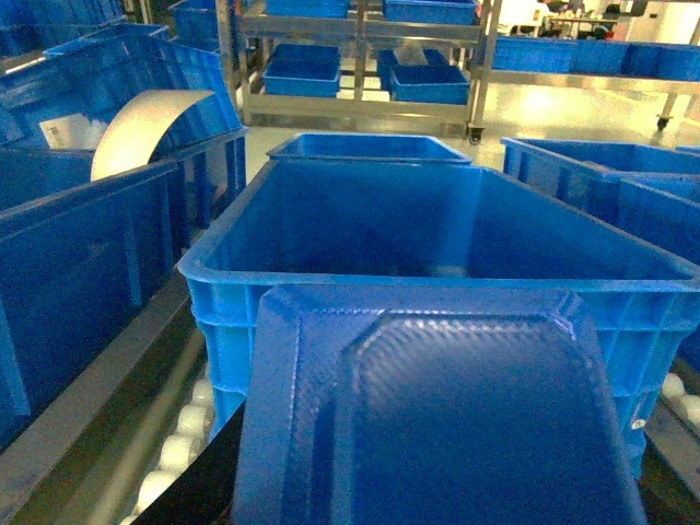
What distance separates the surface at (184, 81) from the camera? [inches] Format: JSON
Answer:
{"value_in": 29}
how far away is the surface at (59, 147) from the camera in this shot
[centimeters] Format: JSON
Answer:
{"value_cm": 65}
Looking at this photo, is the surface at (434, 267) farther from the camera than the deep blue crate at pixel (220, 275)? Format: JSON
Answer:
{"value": true}
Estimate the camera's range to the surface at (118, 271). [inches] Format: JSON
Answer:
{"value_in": 19}
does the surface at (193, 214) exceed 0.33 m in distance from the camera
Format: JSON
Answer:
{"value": true}
